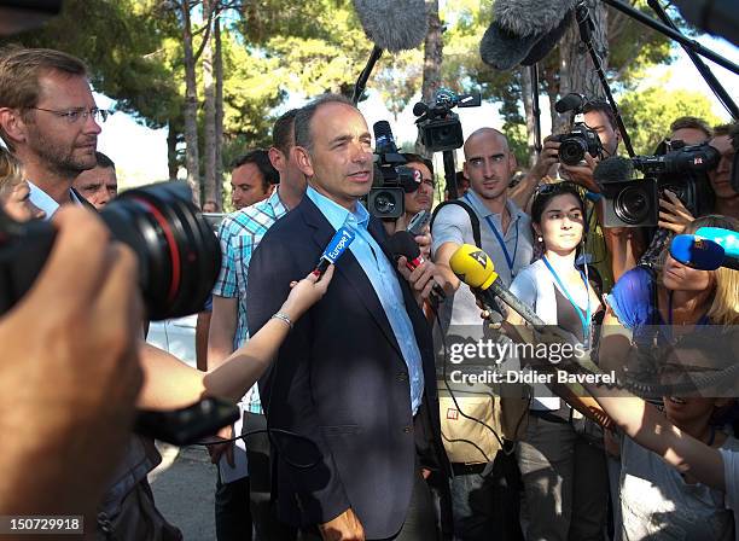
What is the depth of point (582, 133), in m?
3.570
